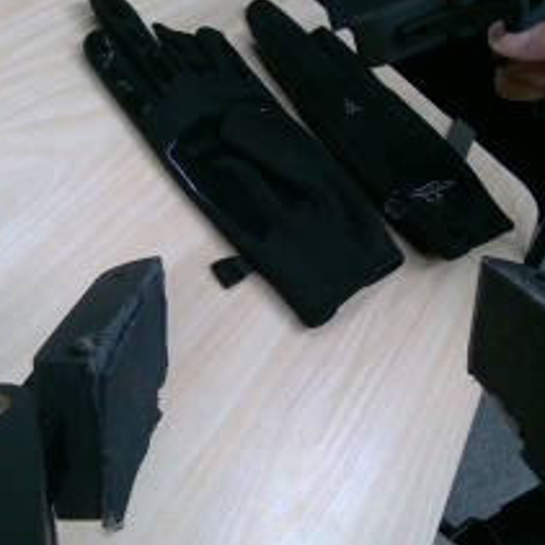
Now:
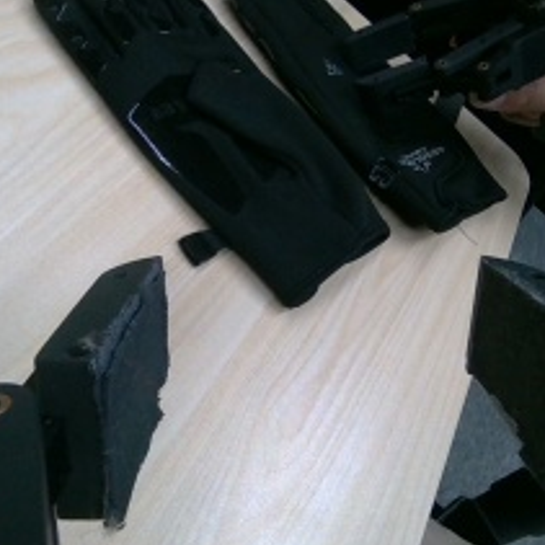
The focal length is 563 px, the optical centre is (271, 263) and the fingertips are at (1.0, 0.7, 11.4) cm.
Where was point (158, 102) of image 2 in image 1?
[194, 139]
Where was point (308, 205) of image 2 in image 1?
[328, 233]
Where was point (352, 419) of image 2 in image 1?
[368, 431]
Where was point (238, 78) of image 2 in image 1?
[265, 117]
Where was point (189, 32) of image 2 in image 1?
[220, 75]
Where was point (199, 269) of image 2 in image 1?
[229, 292]
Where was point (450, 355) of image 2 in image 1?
[460, 374]
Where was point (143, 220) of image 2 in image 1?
[179, 246]
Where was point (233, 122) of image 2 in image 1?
[260, 157]
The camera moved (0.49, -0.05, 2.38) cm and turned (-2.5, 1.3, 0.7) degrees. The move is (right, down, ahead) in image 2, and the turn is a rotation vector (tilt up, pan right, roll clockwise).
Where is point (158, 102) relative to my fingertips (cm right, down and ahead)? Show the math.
Match in image 1: (194, 139)
Lens distortion: small
Corrected for the turn = (194, 139) rotated by (2.5, -1.3, -0.7) degrees = (178, 114)
Disparity in x = 178 - 158 = 20 px
Pixels from centre = 178 - 271 = -93 px
Depth = (focal length · move right - pixels from centre · move ahead) / disparity = (563 · 0.49 - (-93) · 2.38) / 20 = (275.87 - (-221.34)) / 20 = 497.21 / 20 = 24.9 cm
Right of the camera = (x - centre x) · depth / focal length = (158 - 271) · 24.9 / 563 = -5.0 cm
Down from the camera = (y - centre y) · depth / focal length = (102 - 263) · 24.9 / 563 = -7.1 cm
Offset = (right, down, depth) - fingertips = (-5.0, -7.1, 24.9) - (1.0, 0.7, 11.4) = (-6.0, -7.8, 13.5) cm
Would closing now pinch that exact spot? no
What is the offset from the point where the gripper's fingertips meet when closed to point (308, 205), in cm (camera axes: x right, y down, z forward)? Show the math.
Match in image 1: (328, 233)
Lens distortion: small
Corrected for the turn = (328, 233) rotated by (2.5, -1.3, -0.7) degrees = (315, 208)
Disparity in x = 315 - 308 = 7 px, too small to triangulate
Depth by eye ≈ 26.3 cm
Right of the camera = (x - centre x) · depth / focal length = (308 - 271) · 26.3 / 563 = 1.7 cm
Down from the camera = (y - centre y) · depth / focal length = (205 - 263) · 26.3 / 563 = -2.7 cm
Offset = (right, down, depth) - fingertips = (1.7, -2.7, 26.3) - (1.0, 0.7, 11.4) = (0.7, -3.4, 14.9) cm
Would closing now pinch that exact spot? no
